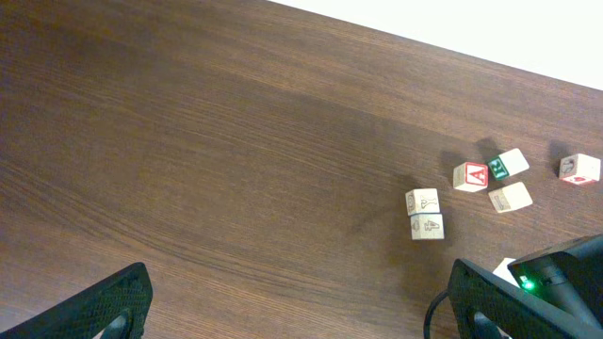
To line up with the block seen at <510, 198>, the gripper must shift right.
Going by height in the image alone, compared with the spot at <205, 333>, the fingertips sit higher.
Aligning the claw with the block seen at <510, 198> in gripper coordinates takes 26.7 centimeters right and 13.2 centimeters down.
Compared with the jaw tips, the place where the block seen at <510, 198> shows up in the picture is higher.
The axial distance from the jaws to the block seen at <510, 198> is 26.4 centimeters.
